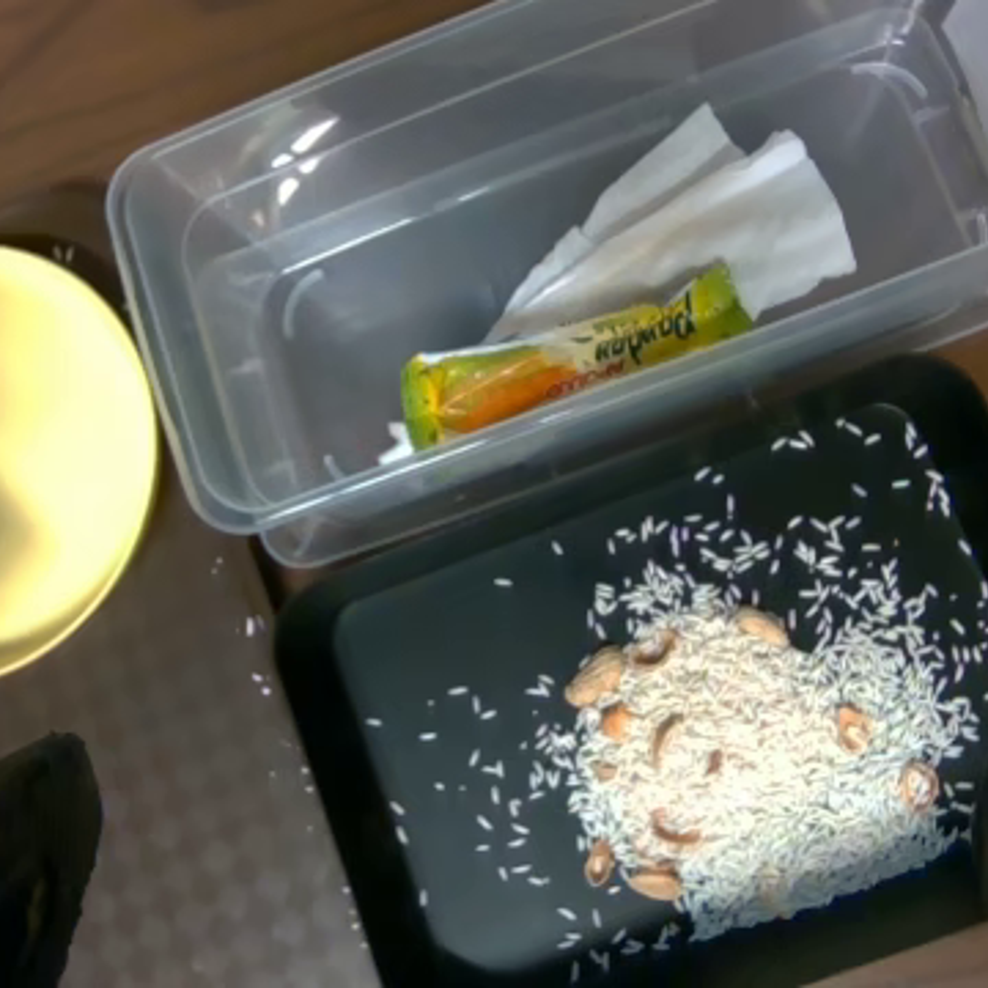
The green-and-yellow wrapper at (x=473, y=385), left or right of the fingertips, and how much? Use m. left by 0.021
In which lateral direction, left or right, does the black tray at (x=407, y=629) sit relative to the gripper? left
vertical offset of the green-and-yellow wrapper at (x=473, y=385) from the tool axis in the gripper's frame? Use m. down by 0.030
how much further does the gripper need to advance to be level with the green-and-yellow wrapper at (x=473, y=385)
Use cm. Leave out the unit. 24.3
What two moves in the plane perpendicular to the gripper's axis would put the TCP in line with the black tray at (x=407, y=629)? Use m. left by 0.048; down by 0.127
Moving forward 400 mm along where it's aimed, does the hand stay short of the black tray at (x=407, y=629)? no
